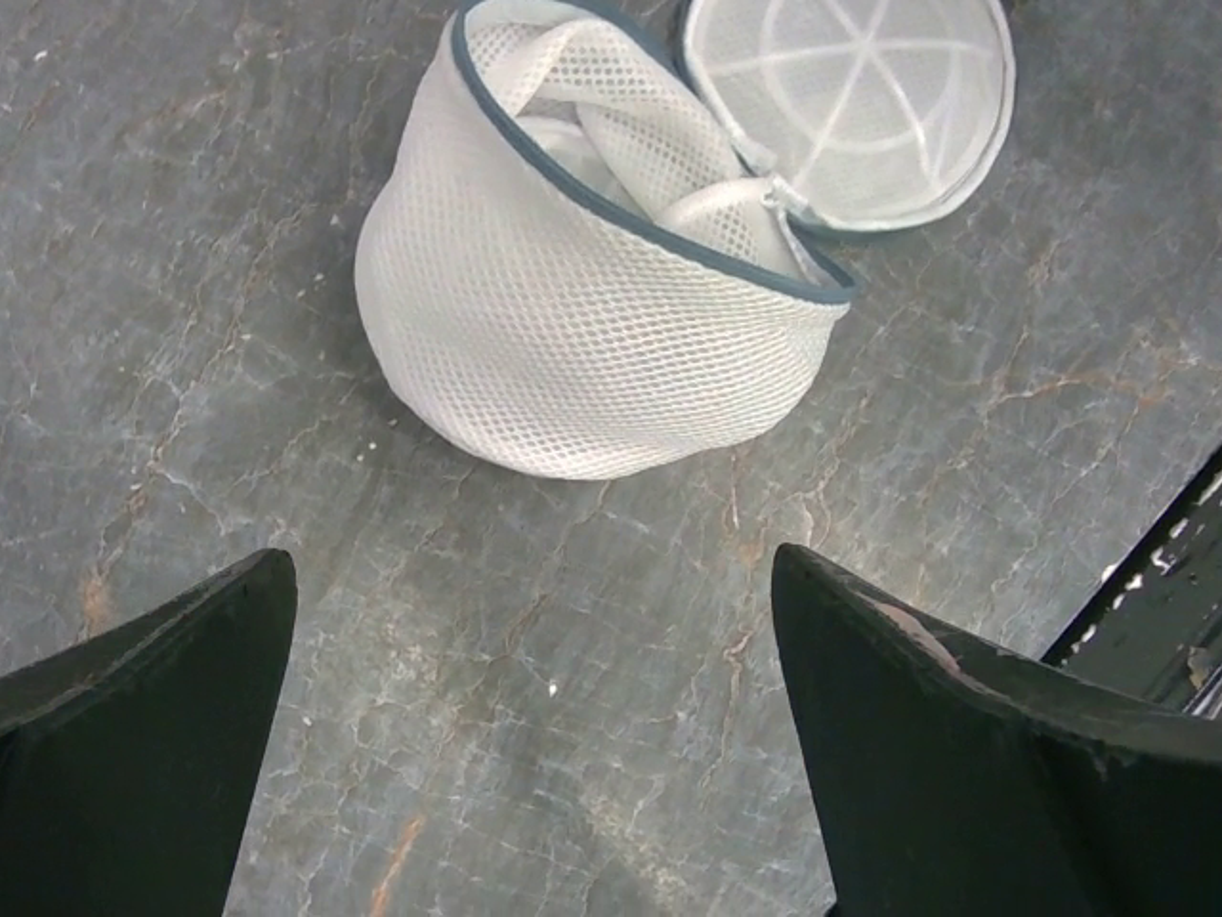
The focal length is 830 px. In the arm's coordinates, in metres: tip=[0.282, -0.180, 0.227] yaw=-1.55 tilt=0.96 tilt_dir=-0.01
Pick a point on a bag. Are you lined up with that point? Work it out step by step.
Bag: pixel (602, 304)
Going straight down, the gripper lands at: (514, 539)
Error right in the picture ≈ 0.024 m
Error up in the picture ≈ 0.072 m
Picture right, in the arm's axes = (cos(yaw), sin(yaw)) = (cos(-1.55), sin(-1.55)) = (0.021, -1.000)
Picture up, in the arm's axes = (-sin(yaw), cos(yaw)) = (1.000, 0.021)
Move = error right × picture right + error up × picture up = 0.024 × (0.021, -1.000) + 0.072 × (1.000, 0.021) = (0.073, -0.022) m
Goal = tip + move = (0.282, -0.180) + (0.073, -0.022) = (0.355, -0.202) m
Distance to move = √(0.073² + (-0.022)²) = 0.076 m
Lined up (within 0.02 m)? 0.076 ≥ 0.02, so no
